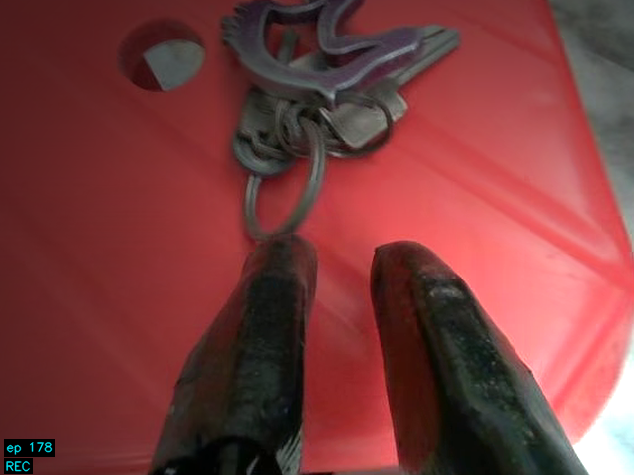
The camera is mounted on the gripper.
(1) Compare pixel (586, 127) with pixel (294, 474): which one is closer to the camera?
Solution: Pixel (294, 474) sits closer.
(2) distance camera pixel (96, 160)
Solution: 13.3cm.
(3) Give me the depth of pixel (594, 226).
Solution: About 11.7cm from the camera.
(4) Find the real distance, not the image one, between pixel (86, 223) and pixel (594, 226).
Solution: They're about 13.7cm apart.
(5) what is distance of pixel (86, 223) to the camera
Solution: 12.5cm from the camera.
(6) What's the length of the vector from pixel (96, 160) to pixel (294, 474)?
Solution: 11.1cm
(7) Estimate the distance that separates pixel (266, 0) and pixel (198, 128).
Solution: Approximately 4.3cm.
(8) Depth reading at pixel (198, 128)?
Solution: 13.4cm from the camera.
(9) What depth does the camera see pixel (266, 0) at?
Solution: Estimated at 13.2cm.
